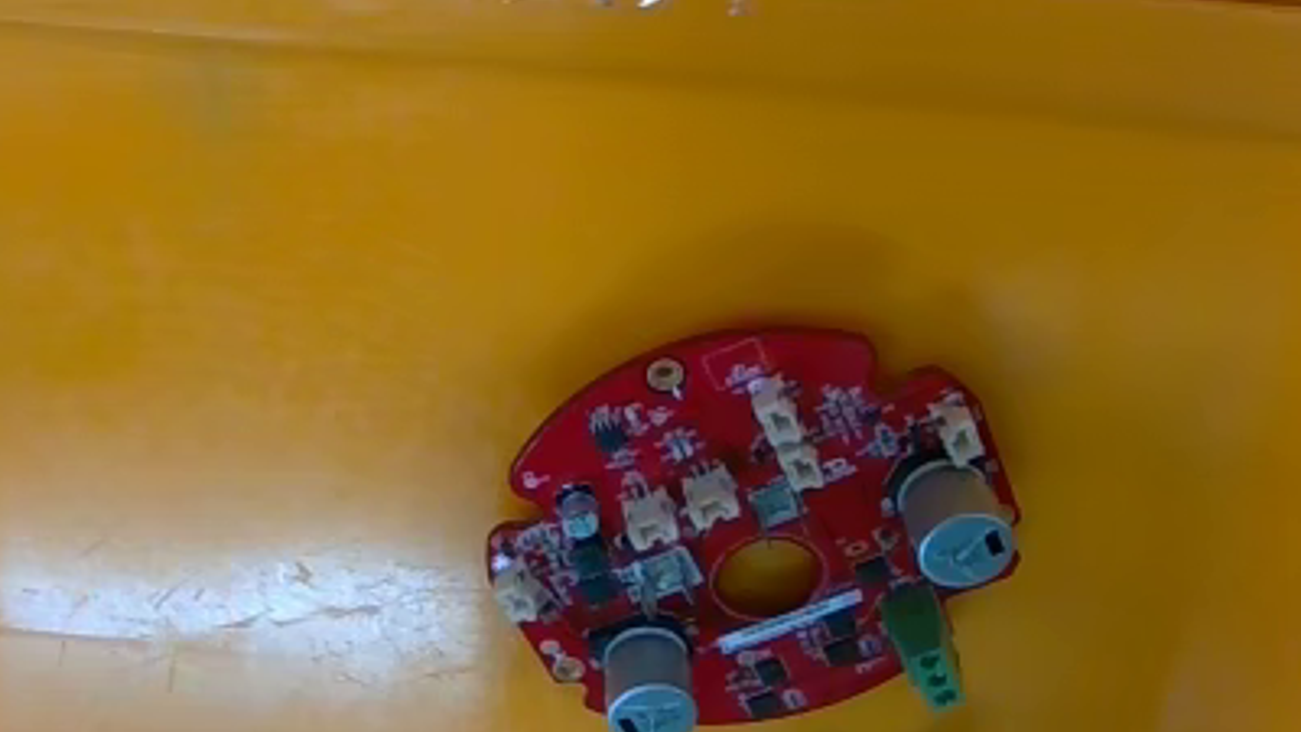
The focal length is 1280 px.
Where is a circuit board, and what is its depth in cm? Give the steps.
Pixel: (652, 489)
Edge pixels: (506, 605), (994, 443)
Size in the image = √((994 - 506)² + (605 - 443)²) = 514 px
Actual size ≈ 8.9 cm
Distance from the camera = focal length × actual size / size in the image = 1280 × 8.9 / 514 = 22.2 cm
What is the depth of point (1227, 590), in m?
0.238
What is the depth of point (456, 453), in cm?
23.3
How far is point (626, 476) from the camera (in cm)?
21.8
